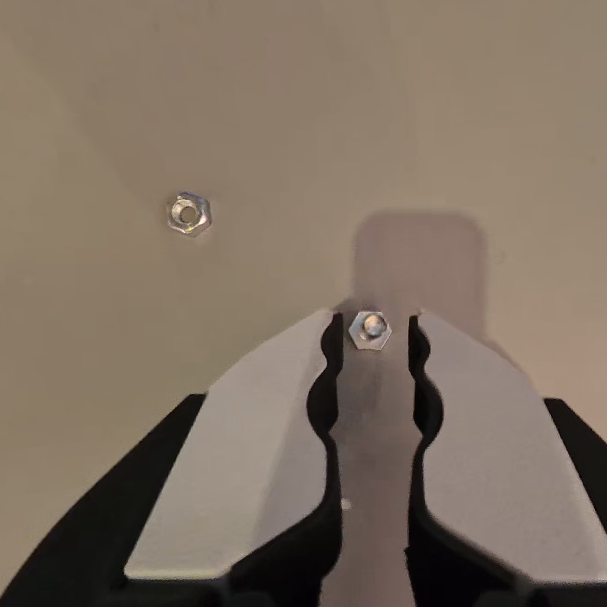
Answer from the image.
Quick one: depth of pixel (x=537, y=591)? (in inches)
2.1 in.

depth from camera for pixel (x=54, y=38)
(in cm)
20.3 cm.

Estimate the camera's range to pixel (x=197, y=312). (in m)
0.181 m.

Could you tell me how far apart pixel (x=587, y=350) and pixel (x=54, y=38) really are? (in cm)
23.0 cm.

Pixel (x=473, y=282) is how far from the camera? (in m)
0.168 m.

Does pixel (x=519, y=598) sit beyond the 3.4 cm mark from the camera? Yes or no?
Yes.

